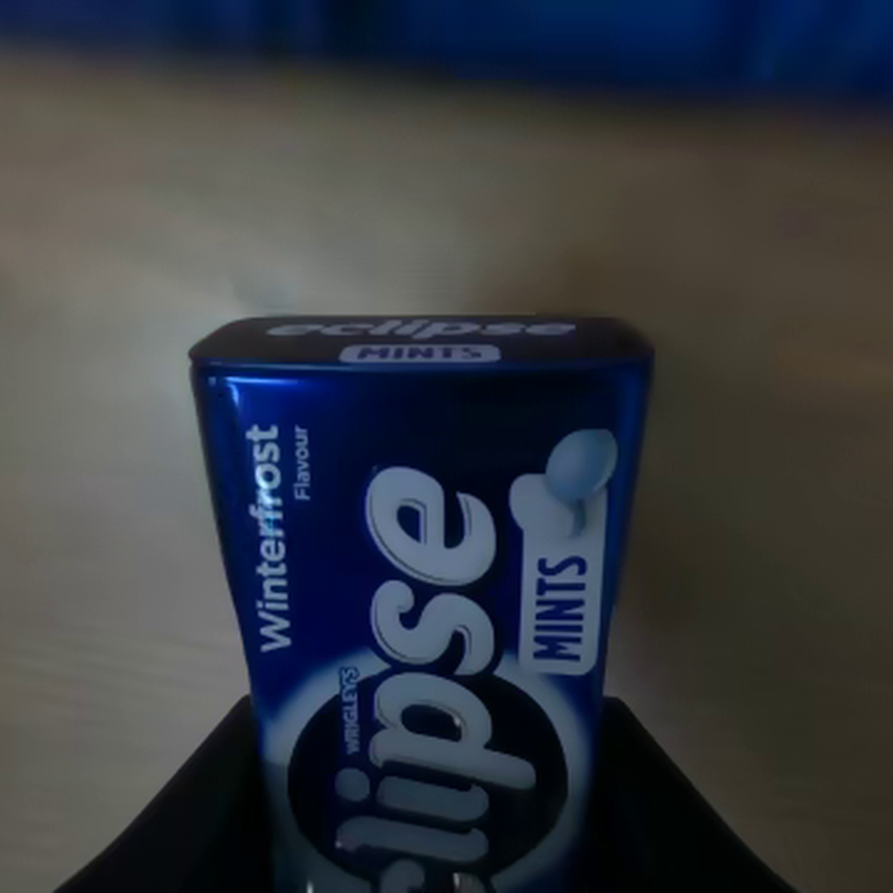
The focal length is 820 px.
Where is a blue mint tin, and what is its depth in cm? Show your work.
Location: (432, 648)
Opposite edges: (234, 605), (613, 605)
Apparent size = 613 - 234 = 379 px
Real size: about 3.4 cm
Depth = focal length * real size / apparent size = 820 * 3.4 / 379 = 7.4 cm
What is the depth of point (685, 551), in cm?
19.6
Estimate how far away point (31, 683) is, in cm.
20.5
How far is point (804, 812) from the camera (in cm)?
7.2
